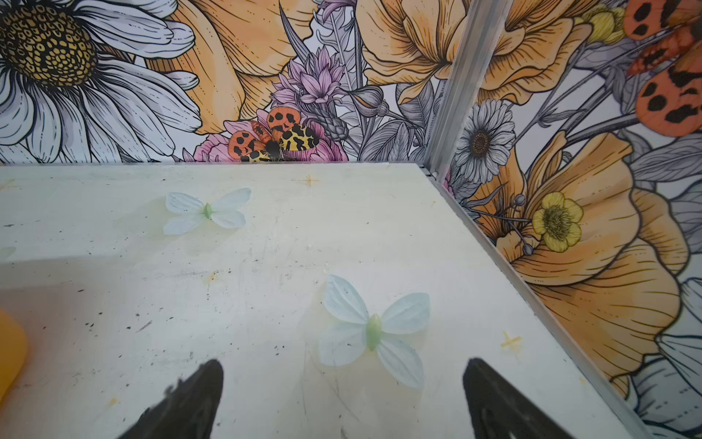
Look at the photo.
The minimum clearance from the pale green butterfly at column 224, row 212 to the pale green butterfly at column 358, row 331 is 12.9 cm.
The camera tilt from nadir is 51°.
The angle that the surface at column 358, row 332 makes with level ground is 1°.
